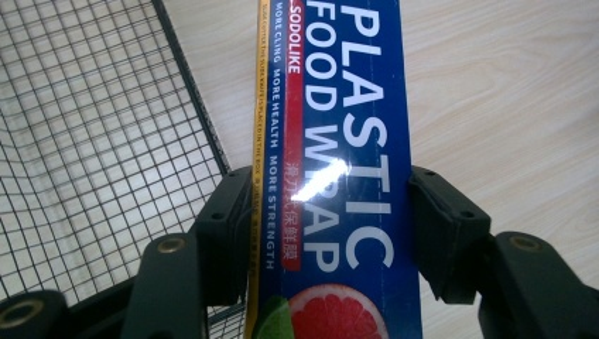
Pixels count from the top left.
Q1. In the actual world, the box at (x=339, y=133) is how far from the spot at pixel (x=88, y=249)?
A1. approx 249 millimeters

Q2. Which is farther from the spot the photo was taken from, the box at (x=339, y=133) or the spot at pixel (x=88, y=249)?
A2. The spot at pixel (x=88, y=249).

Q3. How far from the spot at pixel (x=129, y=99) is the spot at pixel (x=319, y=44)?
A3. Close to 215 millimeters.

